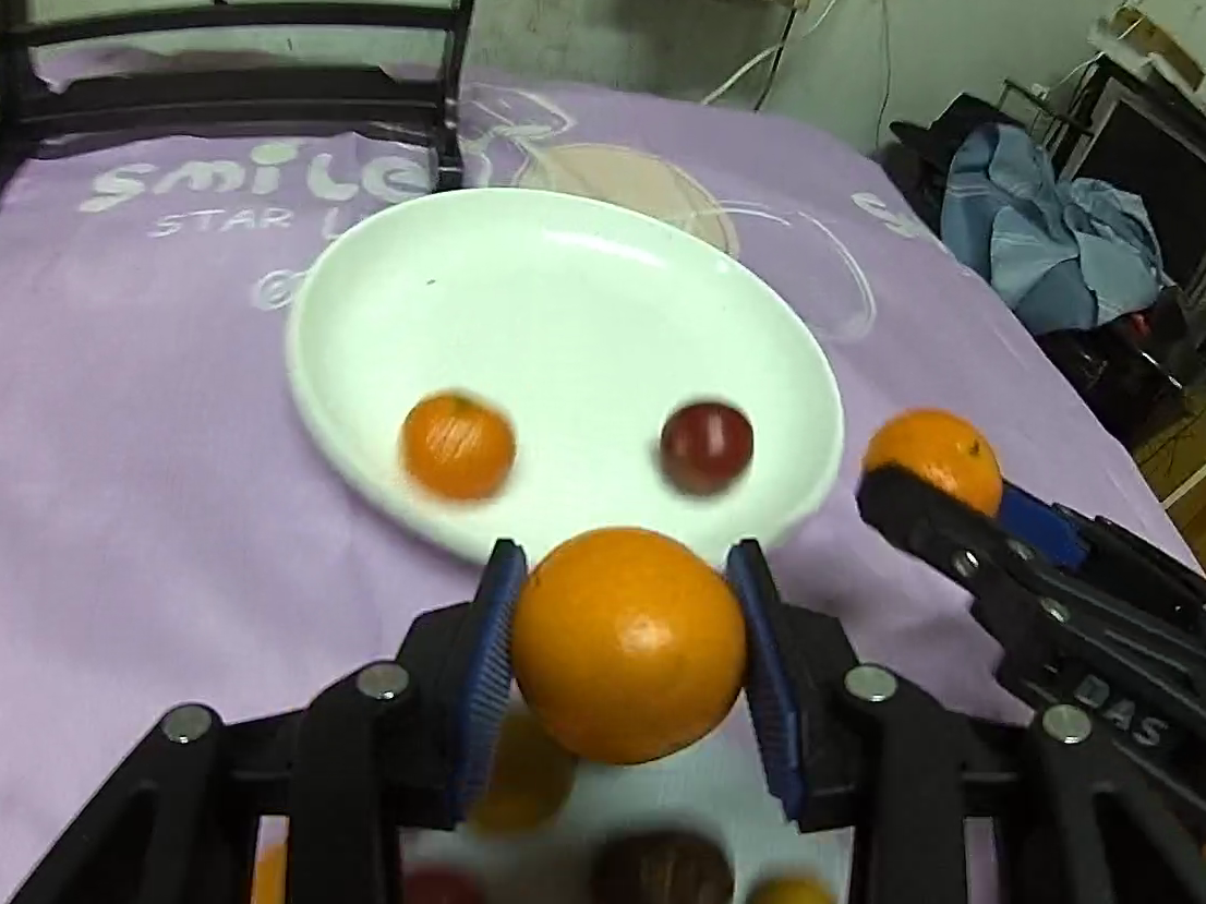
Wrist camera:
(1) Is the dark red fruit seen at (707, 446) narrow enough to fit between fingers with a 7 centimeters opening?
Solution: Yep
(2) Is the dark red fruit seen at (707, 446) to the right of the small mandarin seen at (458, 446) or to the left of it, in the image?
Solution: Right
